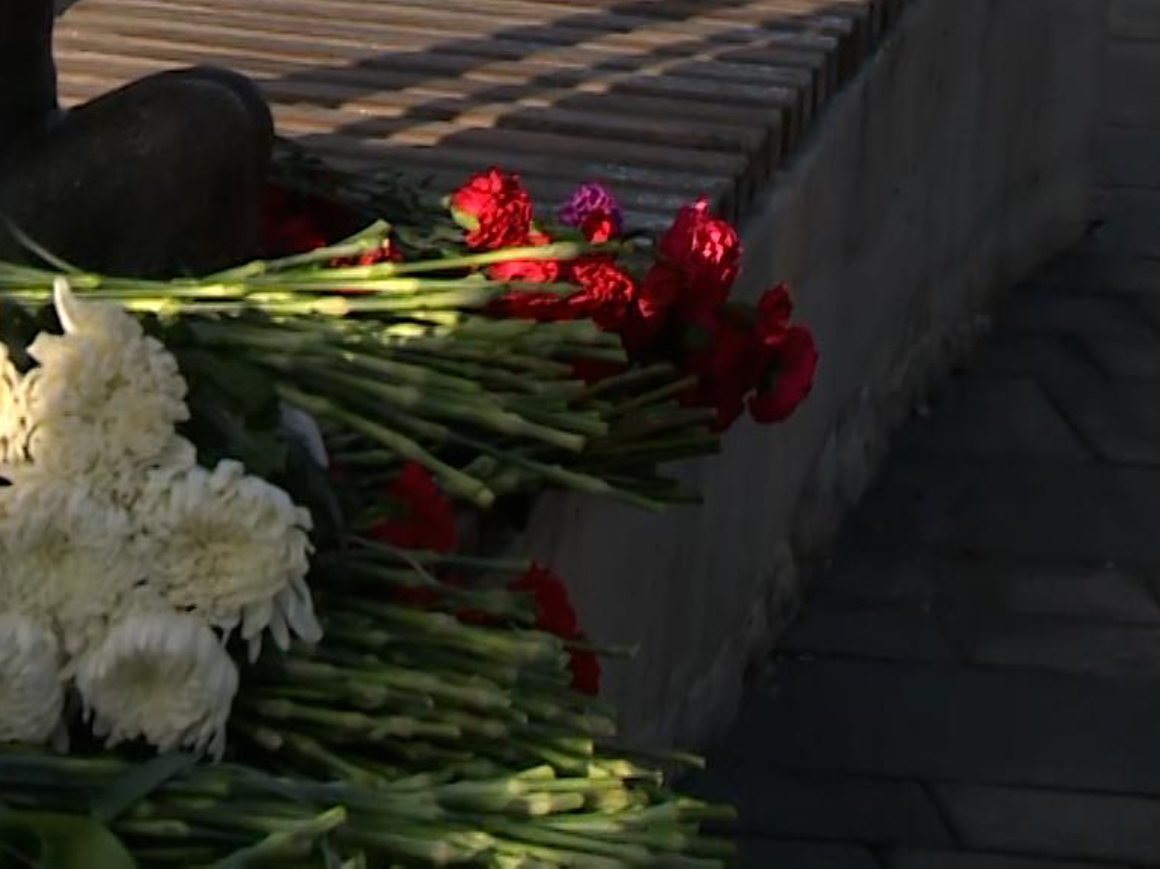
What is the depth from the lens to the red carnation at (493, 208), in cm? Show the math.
Edges: (451, 208), (534, 208)
Physical span across the line of sight ~ 7.3 cm
Span in pixels = 534 - 451 = 83 px
Focal length ~ 3610 px
Depth = focal length * physical span / span in pixels = 3610 * 7.3 / 83 = 317.5 cm
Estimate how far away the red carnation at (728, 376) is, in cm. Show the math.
Edges: (718, 304), (718, 433)
Physical span across the line of sight ~ 11.3 cm
Span in pixels = 433 - 304 = 129 px
Depth = focal length * physical span / span in pixels = 3610 * 11.3 / 129 = 316.2 cm
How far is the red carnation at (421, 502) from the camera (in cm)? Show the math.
Edges: (415, 462), (415, 550)
Physical span across the line of sight ~ 6.7 cm
Span in pixels = 550 - 462 = 88 px
Depth = focal length * physical span / span in pixels = 3610 * 6.7 / 88 = 274.9 cm
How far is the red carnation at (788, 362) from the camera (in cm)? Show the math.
Edges: (785, 284), (773, 424)
Physical span across the line of sight ~ 12.4 cm
Span in pixels = sqrt((785 - 773)**2 + (424 - 284)**2) = 141 px
Depth = focal length * physical span / span in pixels = 3610 * 12.4 / 141 = 317.5 cm
